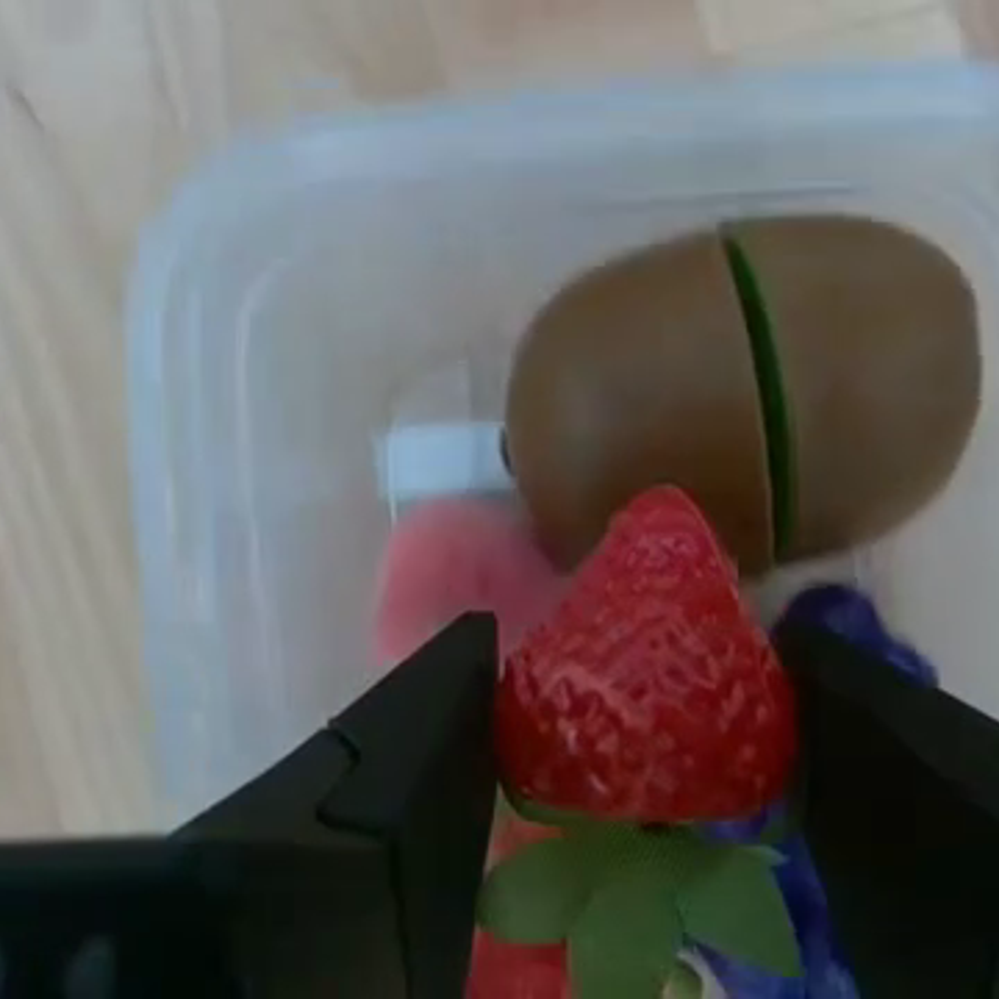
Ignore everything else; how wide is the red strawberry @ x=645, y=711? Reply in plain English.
About 2.6 centimetres across.
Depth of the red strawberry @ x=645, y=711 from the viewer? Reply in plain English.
I'd estimate 8.4 centimetres.
